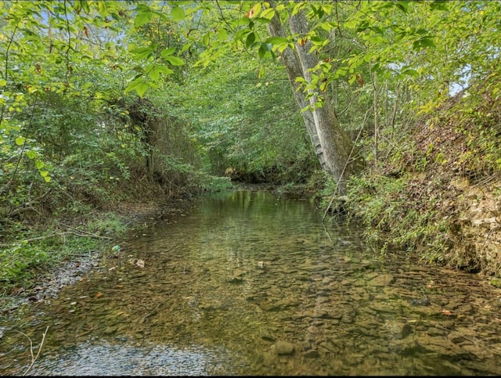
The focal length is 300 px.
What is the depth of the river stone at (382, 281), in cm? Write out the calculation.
Edge pixels: (369, 281), (393, 279)
Actual span ~ 32.2 cm
Span in pixels = sqrt((393 - 369)**2 + (281 - 279)**2) = 24 px
Depth = focal length * actual span / span in pixels = 300 * 32.2 / 24 = 402.5 cm
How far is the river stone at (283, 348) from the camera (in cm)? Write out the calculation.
Edge pixels: (274, 348), (295, 348)
Actual span ~ 18.0 cm
Span in pixels = 295 - 274 = 21 px
Depth = focal length * actual span / span in pixels = 300 * 18.0 / 21 = 257.1 cm
